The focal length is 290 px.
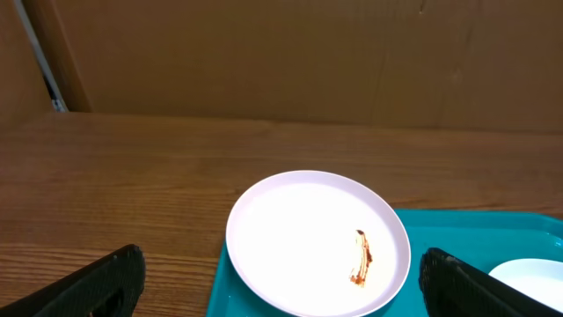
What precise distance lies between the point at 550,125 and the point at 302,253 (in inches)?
25.46

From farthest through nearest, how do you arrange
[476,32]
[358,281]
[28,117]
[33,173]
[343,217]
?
[28,117] > [476,32] > [33,173] > [343,217] > [358,281]

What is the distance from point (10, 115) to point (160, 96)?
0.277 metres

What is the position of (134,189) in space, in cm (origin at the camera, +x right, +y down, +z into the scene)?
(-20.8, 4.2, 39.6)

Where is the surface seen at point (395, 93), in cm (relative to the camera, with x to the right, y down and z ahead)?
(22.6, -13.3, 57.6)

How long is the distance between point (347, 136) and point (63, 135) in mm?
541

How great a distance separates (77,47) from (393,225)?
69.4 centimetres

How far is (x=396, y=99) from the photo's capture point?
581mm

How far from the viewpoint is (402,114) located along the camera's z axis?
0.599 metres

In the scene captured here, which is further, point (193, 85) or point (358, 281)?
point (193, 85)

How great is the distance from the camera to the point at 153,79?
24.19 inches

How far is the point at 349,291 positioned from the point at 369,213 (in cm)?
9.7

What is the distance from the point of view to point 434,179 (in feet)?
1.451

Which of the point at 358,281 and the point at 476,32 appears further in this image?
the point at 476,32

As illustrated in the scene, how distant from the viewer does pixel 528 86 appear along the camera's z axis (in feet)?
1.825

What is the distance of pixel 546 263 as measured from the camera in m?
0.280

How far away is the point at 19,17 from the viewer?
57.1cm

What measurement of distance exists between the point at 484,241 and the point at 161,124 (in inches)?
22.52

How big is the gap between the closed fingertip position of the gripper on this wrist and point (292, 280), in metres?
0.196

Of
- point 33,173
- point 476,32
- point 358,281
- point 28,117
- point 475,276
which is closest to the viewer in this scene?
point 475,276

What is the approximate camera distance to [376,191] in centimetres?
41.0

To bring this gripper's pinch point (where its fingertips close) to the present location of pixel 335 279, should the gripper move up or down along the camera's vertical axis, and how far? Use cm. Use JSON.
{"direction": "down", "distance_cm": 8.2}

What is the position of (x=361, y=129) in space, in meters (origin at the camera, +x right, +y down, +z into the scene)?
(0.163, -0.062, 0.594)

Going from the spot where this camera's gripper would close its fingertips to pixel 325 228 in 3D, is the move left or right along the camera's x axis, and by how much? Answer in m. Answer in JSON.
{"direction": "right", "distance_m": 0.048}

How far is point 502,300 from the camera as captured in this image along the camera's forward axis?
0.204 feet

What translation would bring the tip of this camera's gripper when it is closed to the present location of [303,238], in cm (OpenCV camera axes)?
(2.3, 5.3, 21.9)

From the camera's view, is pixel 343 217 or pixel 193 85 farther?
pixel 193 85
